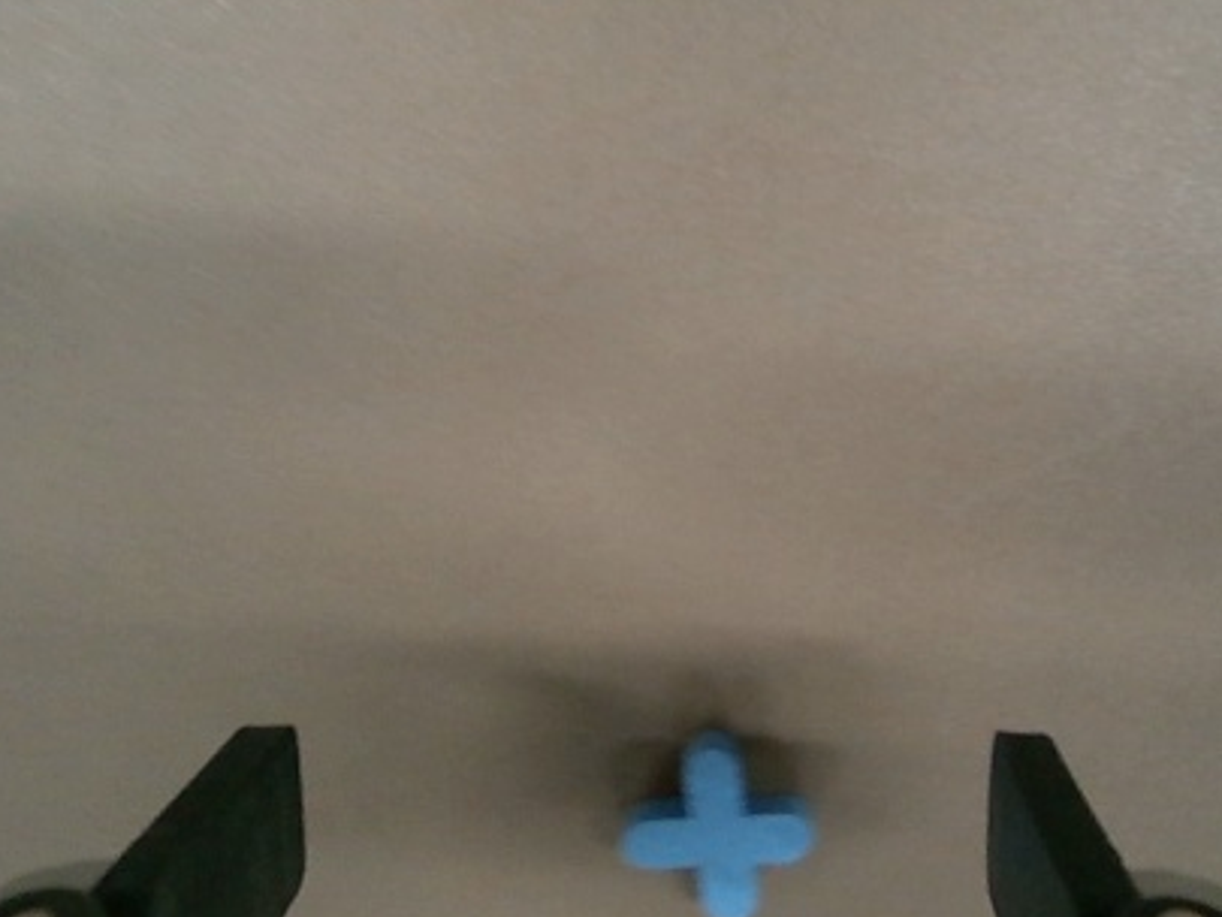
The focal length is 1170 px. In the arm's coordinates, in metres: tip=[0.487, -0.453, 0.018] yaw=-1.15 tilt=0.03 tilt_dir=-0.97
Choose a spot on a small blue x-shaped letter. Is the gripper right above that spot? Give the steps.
Small blue x-shaped letter: pixel (716, 831)
Going straight down, the gripper lands at: (651, 725)
Offset right in the picture ≈ 0.010 m
Offset up in the picture ≈ -0.014 m
Picture right, in the arm's axes = (cos(yaw), sin(yaw)) = (cos(-1.15), sin(-1.15)) = (0.408, -0.913)
Picture up, in the arm's axes = (-sin(yaw), cos(yaw)) = (0.913, 0.408)
Move = offset right · picture right + offset up · picture up = 0.010 · (0.408, -0.913) + (-0.014) · (0.913, 0.408) = (-0.009, -0.015) m
New position = tip + move = (0.487, -0.453) + (-0.009, -0.015) = (0.478, -0.468) m
Distance to move = √((-0.009)² + (-0.015)²) = 0.017 m
Lined up (within 0.02 m)? 0.017 < 0.02, so yes
